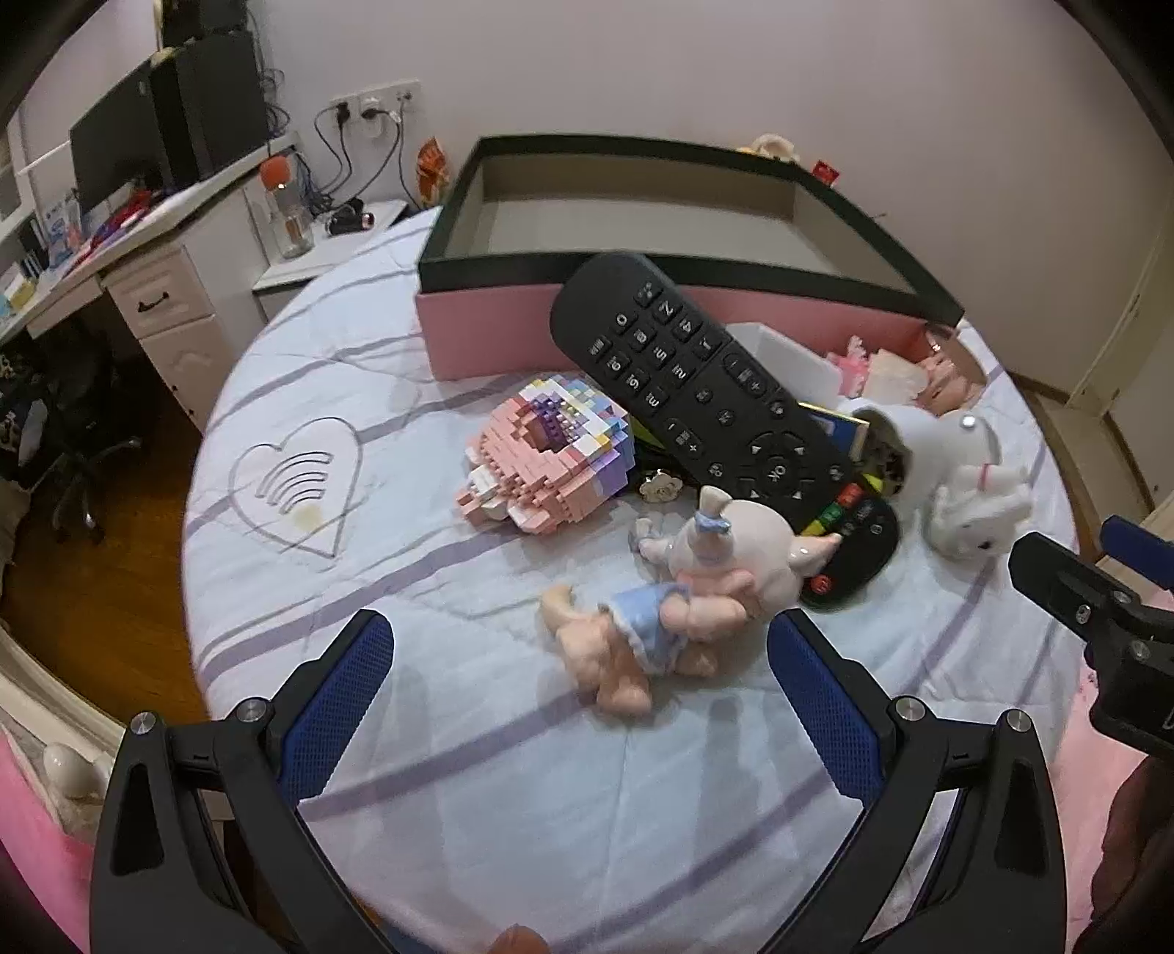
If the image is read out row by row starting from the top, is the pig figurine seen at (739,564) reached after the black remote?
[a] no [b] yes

b

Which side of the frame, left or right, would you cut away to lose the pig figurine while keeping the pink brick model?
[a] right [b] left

a

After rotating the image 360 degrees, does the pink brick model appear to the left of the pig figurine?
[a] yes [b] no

a

